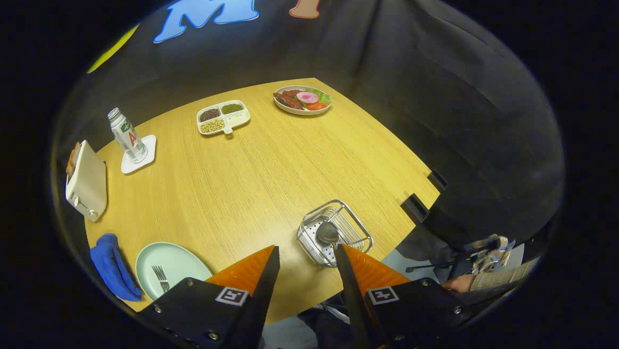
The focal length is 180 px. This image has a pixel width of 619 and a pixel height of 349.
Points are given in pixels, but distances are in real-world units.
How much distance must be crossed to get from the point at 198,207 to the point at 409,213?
444mm

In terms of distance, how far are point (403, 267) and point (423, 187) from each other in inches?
39.74

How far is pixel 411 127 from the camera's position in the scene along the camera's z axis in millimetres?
708

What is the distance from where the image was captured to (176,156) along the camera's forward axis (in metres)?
0.352

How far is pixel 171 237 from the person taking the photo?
0.232 meters

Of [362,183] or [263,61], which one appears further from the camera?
[263,61]

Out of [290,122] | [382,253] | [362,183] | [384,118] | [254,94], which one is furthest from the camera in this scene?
[384,118]

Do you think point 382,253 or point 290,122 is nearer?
point 382,253

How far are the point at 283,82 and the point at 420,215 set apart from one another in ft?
2.646

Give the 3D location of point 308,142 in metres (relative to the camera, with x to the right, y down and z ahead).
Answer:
(-0.004, -0.097, 0.450)

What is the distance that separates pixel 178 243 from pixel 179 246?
43mm

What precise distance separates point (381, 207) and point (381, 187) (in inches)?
2.45

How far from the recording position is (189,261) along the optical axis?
0.204 metres

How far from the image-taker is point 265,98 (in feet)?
1.924

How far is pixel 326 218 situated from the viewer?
0.966ft

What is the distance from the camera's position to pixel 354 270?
0.310ft

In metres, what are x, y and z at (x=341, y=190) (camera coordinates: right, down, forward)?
(0.066, 0.037, 0.360)

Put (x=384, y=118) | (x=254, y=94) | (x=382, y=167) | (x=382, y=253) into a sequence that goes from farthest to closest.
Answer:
(x=384, y=118), (x=254, y=94), (x=382, y=167), (x=382, y=253)

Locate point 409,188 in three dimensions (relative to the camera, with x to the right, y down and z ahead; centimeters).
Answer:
(25.2, 3.9, 39.1)

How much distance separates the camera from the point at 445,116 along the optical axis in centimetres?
54.5

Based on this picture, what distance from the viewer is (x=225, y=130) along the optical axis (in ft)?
1.357

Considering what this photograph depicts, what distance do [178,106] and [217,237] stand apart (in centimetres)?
59.5

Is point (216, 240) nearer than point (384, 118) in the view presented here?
Yes
